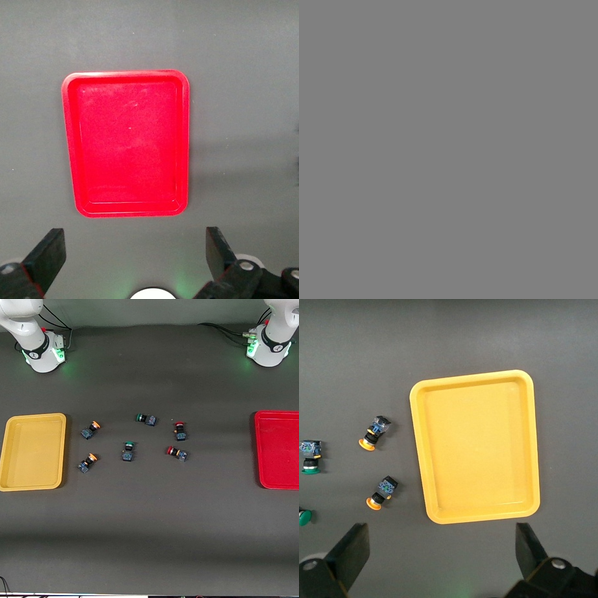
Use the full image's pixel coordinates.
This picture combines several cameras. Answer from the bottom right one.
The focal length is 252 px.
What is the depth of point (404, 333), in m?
0.548
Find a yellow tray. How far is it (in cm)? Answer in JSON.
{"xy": [475, 449], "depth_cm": 58.9}
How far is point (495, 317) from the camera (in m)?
0.534
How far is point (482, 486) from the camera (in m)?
0.606
